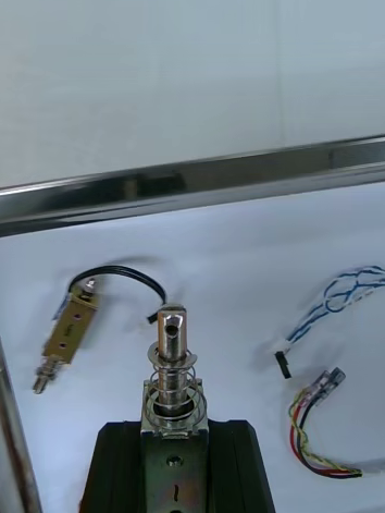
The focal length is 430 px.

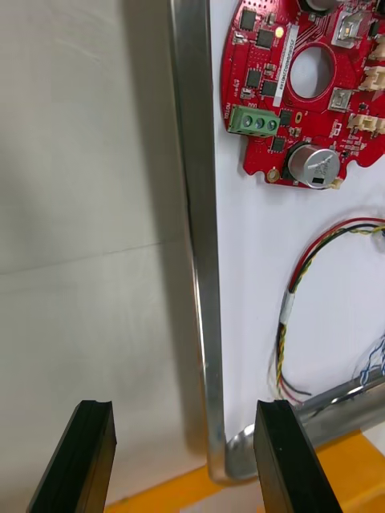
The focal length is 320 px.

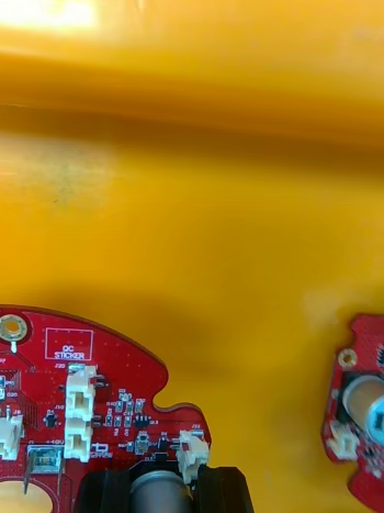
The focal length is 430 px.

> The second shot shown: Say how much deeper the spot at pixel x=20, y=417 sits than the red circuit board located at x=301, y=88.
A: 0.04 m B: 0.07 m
A: 0.04 m
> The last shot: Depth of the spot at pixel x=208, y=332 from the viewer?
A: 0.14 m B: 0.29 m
A: 0.14 m
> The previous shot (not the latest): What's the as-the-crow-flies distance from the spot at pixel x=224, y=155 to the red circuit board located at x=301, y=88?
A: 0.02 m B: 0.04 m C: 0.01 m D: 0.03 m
B: 0.04 m
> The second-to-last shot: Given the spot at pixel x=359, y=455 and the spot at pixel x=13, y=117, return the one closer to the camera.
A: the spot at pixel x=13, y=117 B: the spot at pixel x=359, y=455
A: the spot at pixel x=13, y=117
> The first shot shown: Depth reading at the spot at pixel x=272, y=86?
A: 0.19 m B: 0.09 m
A: 0.19 m
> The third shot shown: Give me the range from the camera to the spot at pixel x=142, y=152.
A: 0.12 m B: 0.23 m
A: 0.12 m
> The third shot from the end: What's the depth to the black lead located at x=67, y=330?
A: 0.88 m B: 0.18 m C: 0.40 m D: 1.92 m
B: 0.18 m
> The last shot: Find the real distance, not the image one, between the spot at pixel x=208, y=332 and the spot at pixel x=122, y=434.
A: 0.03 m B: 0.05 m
B: 0.05 m
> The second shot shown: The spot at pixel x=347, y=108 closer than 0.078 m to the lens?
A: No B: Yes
A: No
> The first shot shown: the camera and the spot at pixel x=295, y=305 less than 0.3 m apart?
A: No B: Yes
B: Yes
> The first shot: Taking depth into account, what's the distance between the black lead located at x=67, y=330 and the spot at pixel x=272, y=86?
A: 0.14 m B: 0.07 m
A: 0.14 m
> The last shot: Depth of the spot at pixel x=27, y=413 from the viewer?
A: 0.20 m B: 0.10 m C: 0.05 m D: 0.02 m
B: 0.10 m
